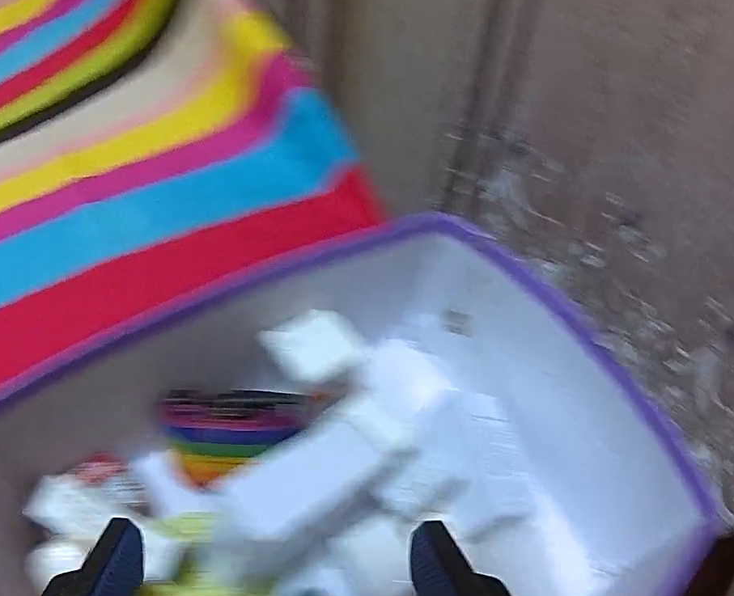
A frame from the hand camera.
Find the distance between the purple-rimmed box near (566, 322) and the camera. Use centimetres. I'd say 26.3 centimetres.
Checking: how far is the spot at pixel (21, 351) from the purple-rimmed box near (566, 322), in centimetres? About 28.6 centimetres.
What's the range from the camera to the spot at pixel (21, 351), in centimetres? Looks like 20.1 centimetres.
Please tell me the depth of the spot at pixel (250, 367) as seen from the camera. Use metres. Approximately 0.286 metres.
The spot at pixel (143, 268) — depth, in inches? Estimated at 9.9 inches.
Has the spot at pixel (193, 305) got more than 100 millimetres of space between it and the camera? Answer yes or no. yes
